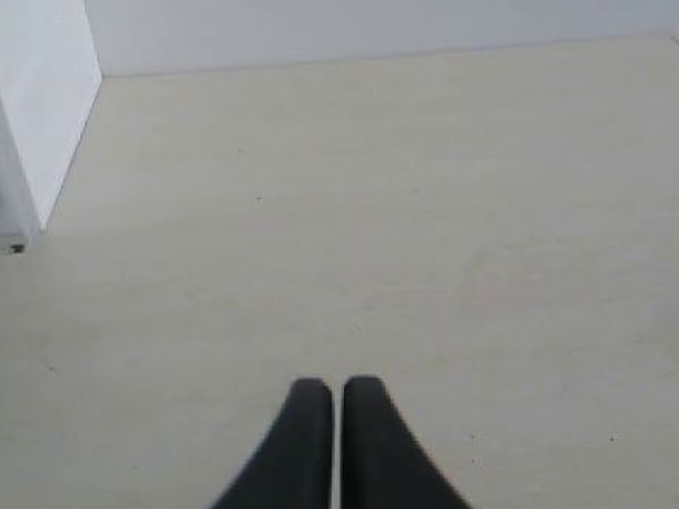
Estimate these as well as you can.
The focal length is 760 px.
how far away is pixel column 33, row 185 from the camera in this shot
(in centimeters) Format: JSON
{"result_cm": 46.5}
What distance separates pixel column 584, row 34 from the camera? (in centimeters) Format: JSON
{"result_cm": 67.5}
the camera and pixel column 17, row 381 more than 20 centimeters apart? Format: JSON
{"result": true}
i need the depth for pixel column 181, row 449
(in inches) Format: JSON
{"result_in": 13.3}
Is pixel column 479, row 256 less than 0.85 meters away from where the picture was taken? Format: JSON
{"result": true}
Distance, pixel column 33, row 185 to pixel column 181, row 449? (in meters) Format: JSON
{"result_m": 0.214}
